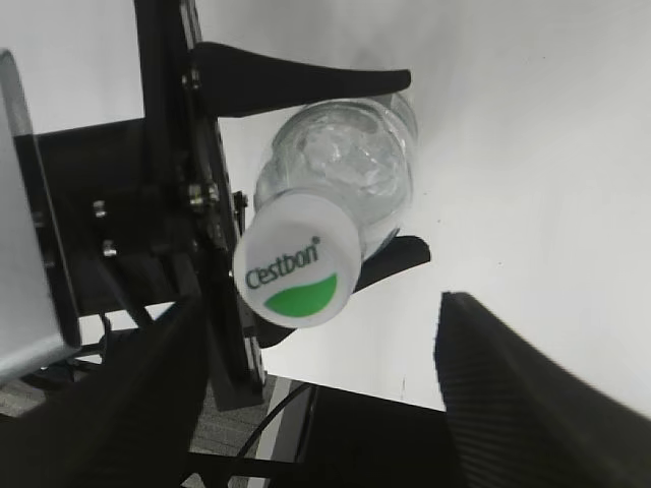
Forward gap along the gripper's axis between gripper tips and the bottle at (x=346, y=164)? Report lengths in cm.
6.4 centimeters.

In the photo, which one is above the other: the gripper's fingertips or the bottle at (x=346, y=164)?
The bottle at (x=346, y=164).

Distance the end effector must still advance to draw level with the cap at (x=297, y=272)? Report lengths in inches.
0.2 inches.

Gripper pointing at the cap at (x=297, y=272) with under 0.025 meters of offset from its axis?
Yes.

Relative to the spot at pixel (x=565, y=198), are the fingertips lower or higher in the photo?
Lower.

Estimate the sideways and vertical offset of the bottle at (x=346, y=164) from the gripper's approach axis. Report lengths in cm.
0.9 centimeters to the right, 2.2 centimeters up.

